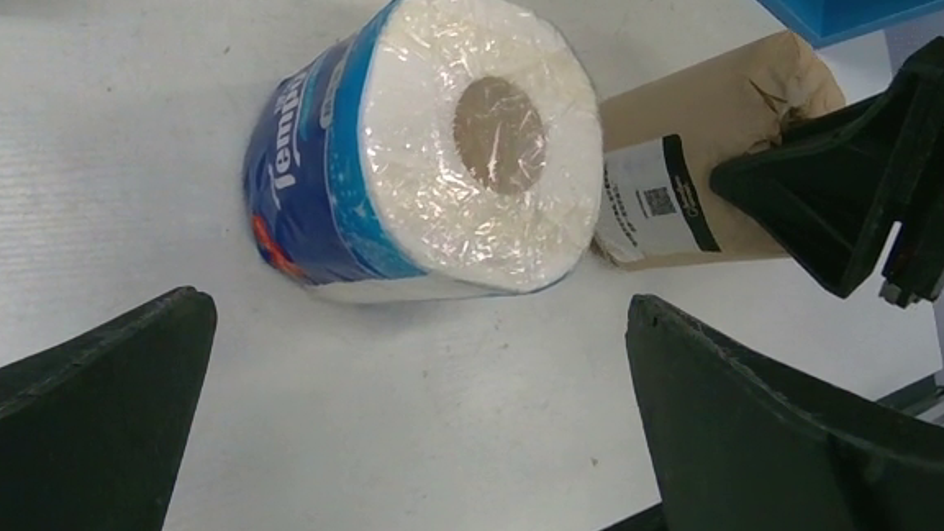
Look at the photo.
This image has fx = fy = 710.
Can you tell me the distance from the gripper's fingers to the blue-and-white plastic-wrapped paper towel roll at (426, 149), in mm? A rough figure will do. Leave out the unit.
83

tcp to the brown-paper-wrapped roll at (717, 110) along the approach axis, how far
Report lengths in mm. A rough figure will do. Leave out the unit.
164

